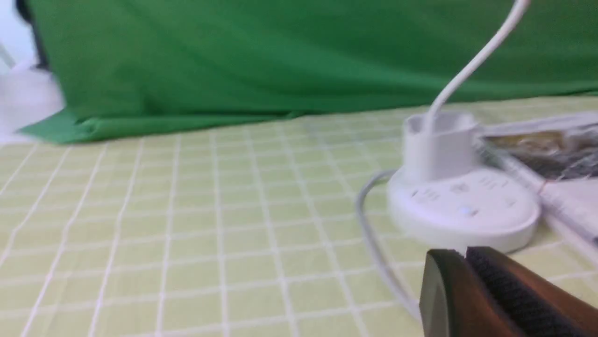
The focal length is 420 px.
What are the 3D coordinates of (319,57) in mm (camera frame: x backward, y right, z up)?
(-622, 27, 171)

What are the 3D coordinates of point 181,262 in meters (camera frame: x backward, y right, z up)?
(-0.390, -0.111, -0.082)

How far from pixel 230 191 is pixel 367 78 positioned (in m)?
0.289

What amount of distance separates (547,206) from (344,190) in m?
0.199

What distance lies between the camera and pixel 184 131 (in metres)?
0.636

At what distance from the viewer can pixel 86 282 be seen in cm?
37.5

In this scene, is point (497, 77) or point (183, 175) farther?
point (497, 77)

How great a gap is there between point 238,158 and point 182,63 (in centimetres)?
17.5

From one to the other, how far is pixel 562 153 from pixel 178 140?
483mm

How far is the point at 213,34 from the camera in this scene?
590 millimetres

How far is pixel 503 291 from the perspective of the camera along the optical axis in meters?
0.095

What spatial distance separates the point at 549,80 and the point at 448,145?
426 mm

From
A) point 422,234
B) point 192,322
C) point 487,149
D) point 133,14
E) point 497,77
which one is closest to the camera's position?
point 192,322

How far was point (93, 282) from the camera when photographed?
1.232ft

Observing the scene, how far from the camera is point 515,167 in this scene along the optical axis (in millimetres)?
437

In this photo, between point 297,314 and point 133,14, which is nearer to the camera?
point 297,314

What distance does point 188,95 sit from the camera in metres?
0.637

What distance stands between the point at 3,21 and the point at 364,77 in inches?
40.64

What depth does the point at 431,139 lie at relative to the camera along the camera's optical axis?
0.400m

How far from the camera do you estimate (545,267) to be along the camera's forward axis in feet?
1.166

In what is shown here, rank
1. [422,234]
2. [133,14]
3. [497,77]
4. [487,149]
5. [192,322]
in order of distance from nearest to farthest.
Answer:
[192,322] → [422,234] → [487,149] → [133,14] → [497,77]

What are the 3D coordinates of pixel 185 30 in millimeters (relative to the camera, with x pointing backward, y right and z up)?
(-584, -159, 197)
